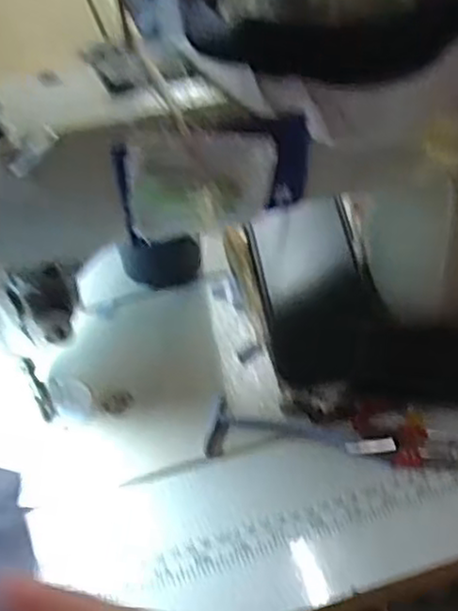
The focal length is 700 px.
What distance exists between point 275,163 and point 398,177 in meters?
0.080

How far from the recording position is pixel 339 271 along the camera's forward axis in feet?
1.858

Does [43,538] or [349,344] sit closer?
[43,538]

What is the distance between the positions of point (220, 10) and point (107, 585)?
0.323m

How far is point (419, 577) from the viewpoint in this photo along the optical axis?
40.2 cm

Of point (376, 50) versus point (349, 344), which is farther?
point (349, 344)

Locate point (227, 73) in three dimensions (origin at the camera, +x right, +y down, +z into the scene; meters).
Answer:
(0.000, -0.110, 0.375)

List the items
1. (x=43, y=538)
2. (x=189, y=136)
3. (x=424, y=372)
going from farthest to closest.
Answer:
1. (x=424, y=372)
2. (x=43, y=538)
3. (x=189, y=136)

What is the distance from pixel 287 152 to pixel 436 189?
0.334ft

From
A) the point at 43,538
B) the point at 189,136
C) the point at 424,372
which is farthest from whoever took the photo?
the point at 424,372

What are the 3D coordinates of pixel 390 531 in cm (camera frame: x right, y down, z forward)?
(10.2, 14.2, 41.9)

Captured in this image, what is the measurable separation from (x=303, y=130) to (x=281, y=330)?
18.4 centimetres

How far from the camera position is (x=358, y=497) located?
1.438ft

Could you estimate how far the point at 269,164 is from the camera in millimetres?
385

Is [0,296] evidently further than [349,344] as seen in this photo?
No

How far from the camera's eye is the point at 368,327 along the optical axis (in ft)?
1.722

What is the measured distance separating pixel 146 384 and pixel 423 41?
288 millimetres

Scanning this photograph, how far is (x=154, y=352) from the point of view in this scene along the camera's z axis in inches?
21.61

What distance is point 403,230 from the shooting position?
49.1 cm

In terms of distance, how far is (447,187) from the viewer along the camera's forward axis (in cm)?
43.1

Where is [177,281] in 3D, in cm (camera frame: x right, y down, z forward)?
(-4.3, -1.7, 61.0)

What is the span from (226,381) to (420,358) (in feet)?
0.471

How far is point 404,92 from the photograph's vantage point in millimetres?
394
